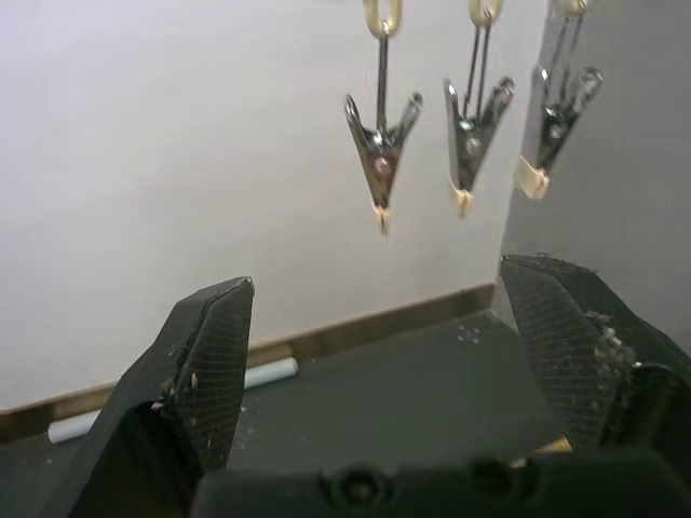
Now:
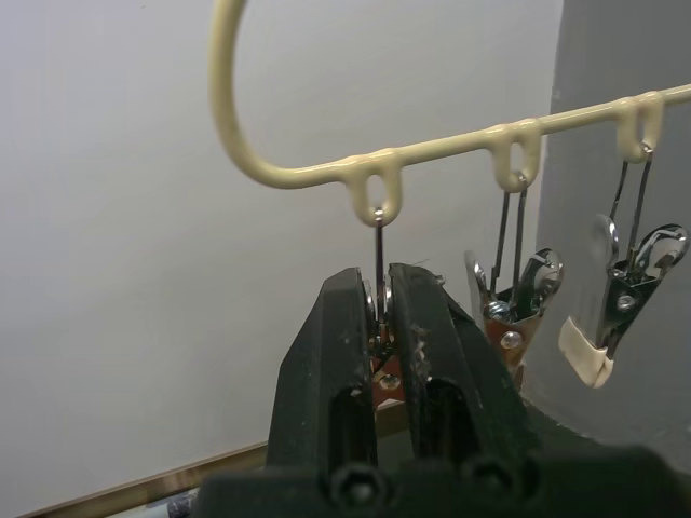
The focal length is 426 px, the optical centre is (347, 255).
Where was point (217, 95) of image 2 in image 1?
out of view
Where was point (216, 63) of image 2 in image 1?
out of view
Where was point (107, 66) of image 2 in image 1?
out of view
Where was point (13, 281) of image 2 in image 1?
[10, 181]
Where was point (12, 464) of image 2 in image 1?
[21, 356]
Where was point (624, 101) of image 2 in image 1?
out of view
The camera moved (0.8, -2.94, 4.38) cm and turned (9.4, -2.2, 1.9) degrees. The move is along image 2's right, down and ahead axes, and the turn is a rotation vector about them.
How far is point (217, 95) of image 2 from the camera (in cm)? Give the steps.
In image 1: out of view, so can't triangulate
Estimated depth ~ 11.5 cm
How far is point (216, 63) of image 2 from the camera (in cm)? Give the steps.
In image 1: out of view, so can't triangulate
Estimated depth ~ 11.2 cm
